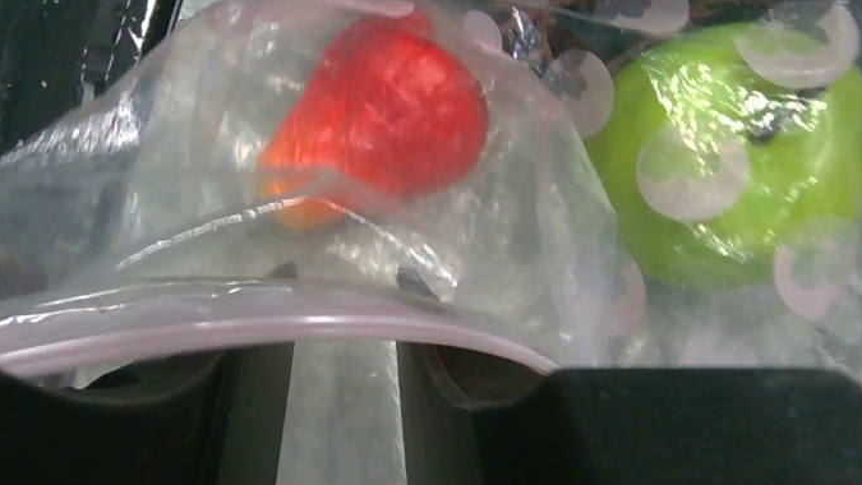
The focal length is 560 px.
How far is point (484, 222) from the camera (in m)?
0.18
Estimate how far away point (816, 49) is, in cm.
14.7
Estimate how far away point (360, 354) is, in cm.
20.6
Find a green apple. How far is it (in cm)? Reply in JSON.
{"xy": [732, 156], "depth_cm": 15.0}
